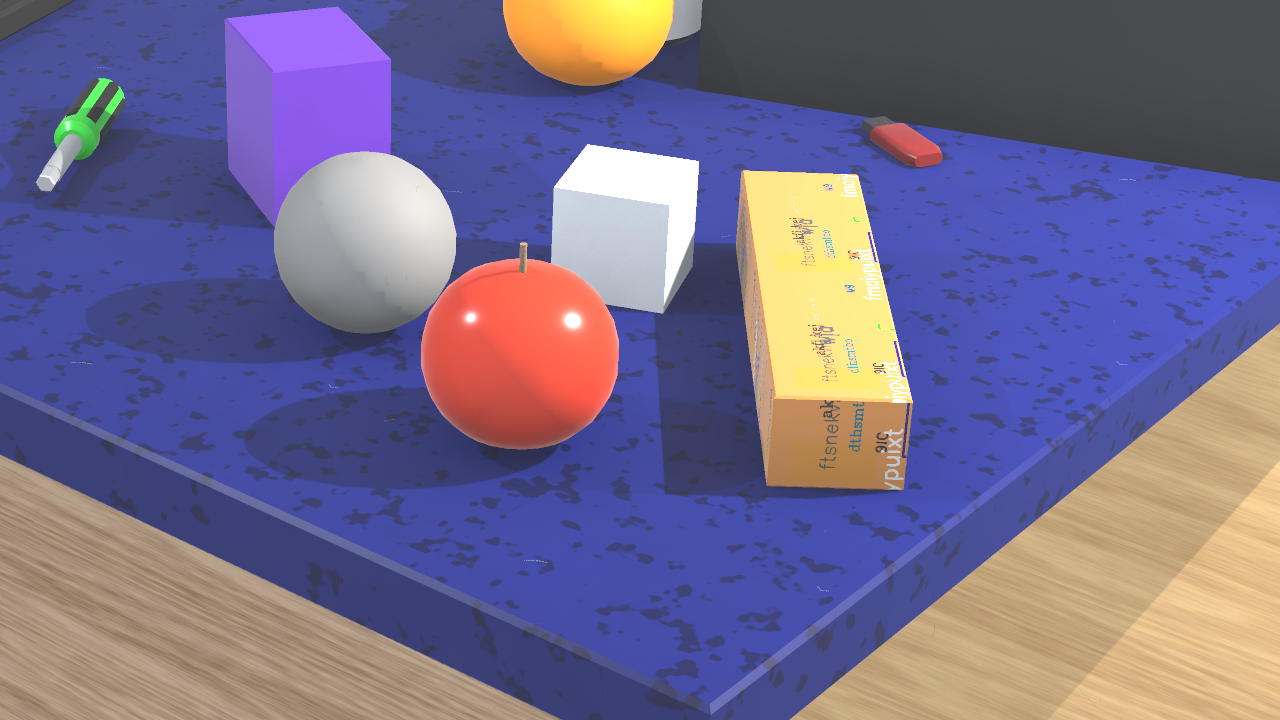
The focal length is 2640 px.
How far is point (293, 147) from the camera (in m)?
1.042
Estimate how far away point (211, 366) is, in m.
0.947
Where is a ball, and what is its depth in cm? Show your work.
Location: (365, 242)
Edge pixels: (274, 243), (455, 243)
Size in the image = 455 - 274 = 181 px
Real size ≈ 6.5 cm
Distance from the camera = focal length × real size / size in the image = 2640 × 6.5 / 181 = 94.8 cm
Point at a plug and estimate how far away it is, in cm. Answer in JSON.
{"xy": [902, 142], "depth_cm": 114.9}
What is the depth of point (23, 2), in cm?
123.5
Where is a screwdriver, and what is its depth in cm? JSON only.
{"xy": [83, 128], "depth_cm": 109.7}
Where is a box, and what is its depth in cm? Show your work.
Location: (820, 334)
Edge pixels: (748, 340), (892, 321)
Size in the image = √((892 - 748)² + (340 - 321)²) = 145 px
Real size ≈ 5.4 cm
Distance from the camera = focal length × real size / size in the image = 2640 × 5.4 / 145 = 98.3 cm
